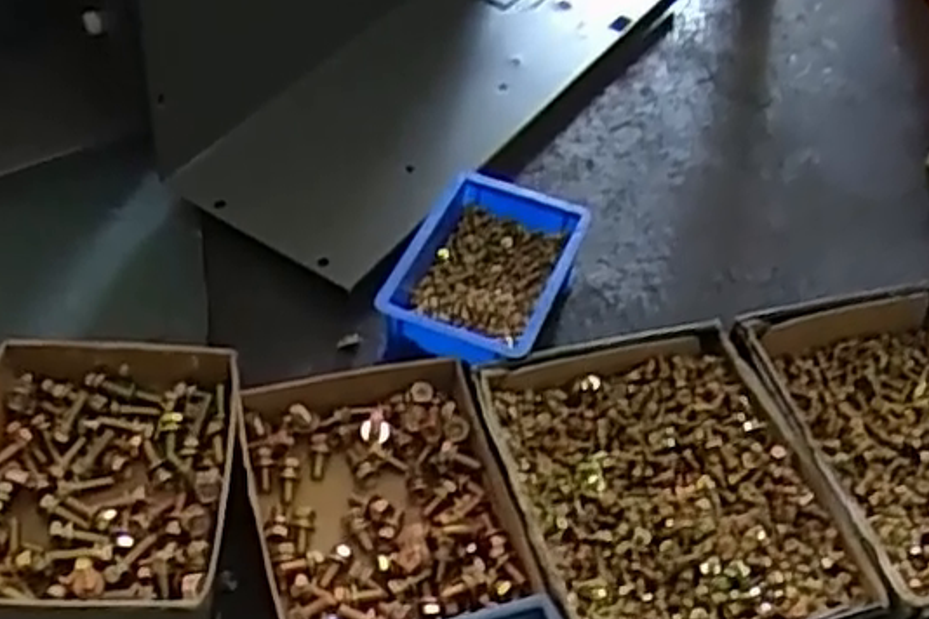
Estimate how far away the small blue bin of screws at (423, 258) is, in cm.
69.4
